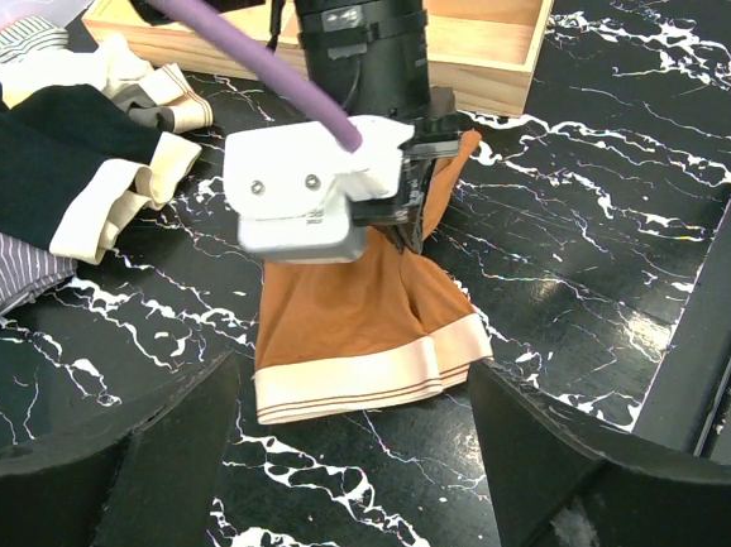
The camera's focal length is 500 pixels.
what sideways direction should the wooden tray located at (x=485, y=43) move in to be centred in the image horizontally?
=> left
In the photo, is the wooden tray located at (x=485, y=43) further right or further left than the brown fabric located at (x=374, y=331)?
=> right
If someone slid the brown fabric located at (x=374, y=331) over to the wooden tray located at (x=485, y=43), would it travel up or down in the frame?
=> up
